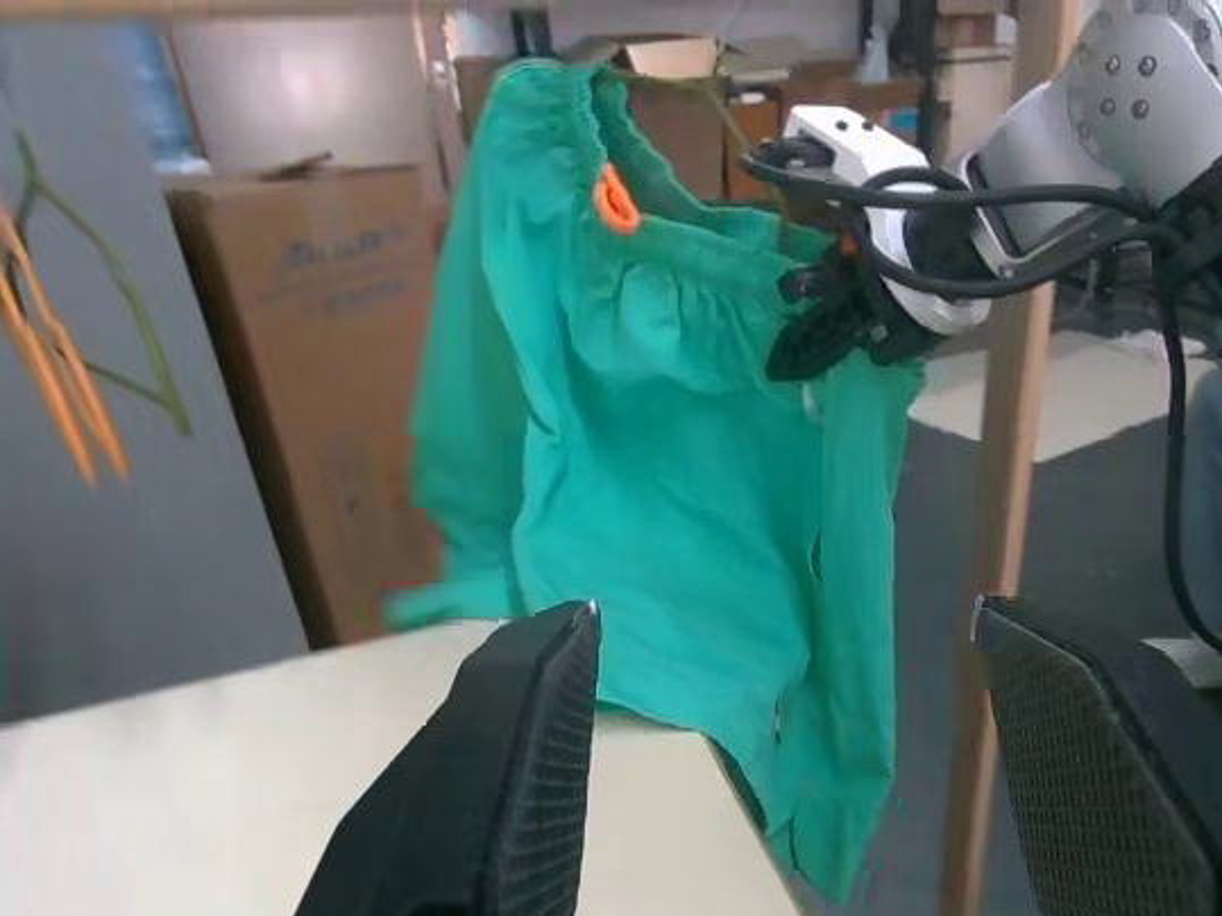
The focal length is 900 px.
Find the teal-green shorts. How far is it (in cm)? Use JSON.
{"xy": [674, 502], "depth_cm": 50.0}
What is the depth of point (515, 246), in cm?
44.4
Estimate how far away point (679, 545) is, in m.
0.498
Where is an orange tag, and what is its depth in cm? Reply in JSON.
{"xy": [608, 202], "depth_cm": 43.6}
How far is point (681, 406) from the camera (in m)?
0.480
